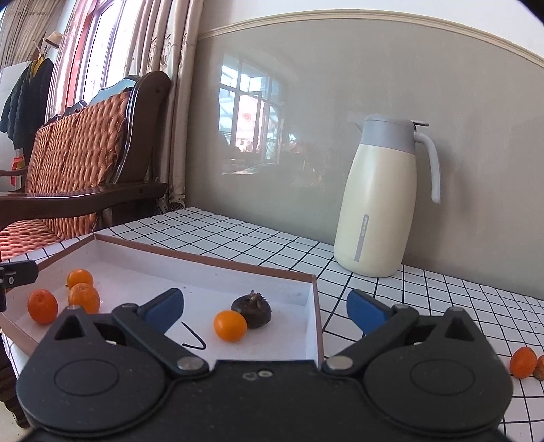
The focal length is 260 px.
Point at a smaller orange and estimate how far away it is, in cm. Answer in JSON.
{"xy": [230, 325], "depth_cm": 23.6}
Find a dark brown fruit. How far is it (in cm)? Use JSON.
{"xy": [252, 310], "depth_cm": 26.1}
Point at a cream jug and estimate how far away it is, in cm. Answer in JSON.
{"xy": [381, 204], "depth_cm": 38.0}
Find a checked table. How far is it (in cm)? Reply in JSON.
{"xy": [425, 306], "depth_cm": 32.9}
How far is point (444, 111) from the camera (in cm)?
39.5
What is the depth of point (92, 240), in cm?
32.9
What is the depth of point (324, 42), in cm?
47.7
